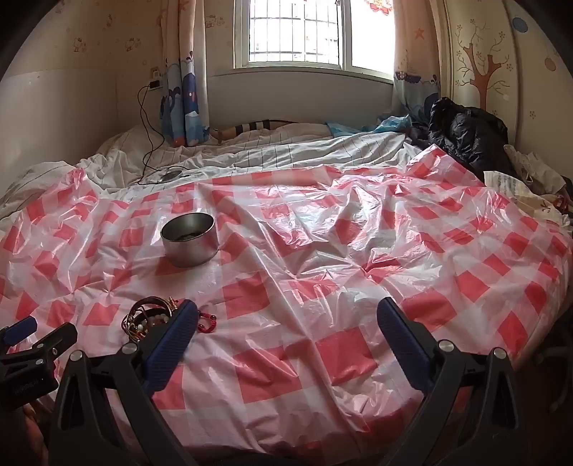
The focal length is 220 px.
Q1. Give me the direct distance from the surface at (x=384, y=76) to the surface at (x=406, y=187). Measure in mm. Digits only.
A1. 1101

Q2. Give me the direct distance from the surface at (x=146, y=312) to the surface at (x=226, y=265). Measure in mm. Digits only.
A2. 142

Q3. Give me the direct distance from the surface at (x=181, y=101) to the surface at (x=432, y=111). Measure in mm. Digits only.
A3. 1161

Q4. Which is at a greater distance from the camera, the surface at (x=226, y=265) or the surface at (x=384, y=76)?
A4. surface at (x=384, y=76)

